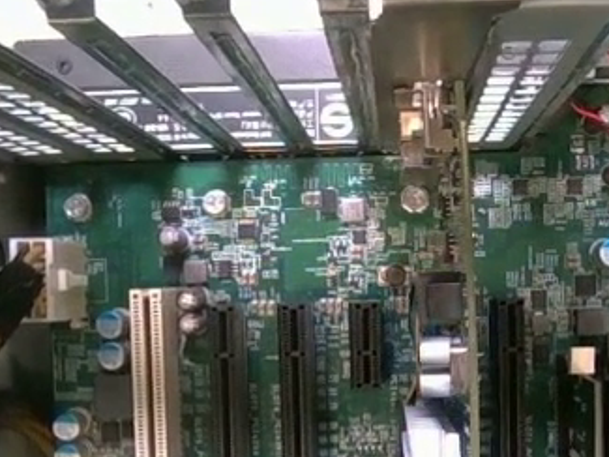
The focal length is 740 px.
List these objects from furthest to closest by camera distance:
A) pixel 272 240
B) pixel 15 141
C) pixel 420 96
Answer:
pixel 272 240, pixel 15 141, pixel 420 96

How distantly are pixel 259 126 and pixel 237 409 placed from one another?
0.080 m

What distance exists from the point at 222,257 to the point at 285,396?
1.76 inches

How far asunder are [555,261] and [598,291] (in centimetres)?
1.5

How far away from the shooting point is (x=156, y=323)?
211 mm

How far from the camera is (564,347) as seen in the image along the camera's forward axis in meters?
0.206

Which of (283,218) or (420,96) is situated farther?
(283,218)

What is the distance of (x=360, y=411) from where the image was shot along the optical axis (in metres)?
0.213

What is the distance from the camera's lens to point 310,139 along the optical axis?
20.3 cm

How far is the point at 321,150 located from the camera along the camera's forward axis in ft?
0.709

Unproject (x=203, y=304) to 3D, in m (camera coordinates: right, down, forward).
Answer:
(-0.029, 0.022, 0.217)

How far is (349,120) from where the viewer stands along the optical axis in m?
0.182

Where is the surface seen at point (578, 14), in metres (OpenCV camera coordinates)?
(0.041, -0.032, 0.112)

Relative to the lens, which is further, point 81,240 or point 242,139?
point 81,240

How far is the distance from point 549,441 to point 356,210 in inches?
3.46

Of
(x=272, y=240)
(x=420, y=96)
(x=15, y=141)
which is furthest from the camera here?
(x=272, y=240)

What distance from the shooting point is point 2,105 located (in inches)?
6.53

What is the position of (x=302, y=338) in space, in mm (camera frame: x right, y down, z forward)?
(0, 31, 210)

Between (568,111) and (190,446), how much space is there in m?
0.147

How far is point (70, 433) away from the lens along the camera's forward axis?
21.5cm

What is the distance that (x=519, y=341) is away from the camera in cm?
20.3

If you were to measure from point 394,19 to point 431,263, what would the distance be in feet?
0.352
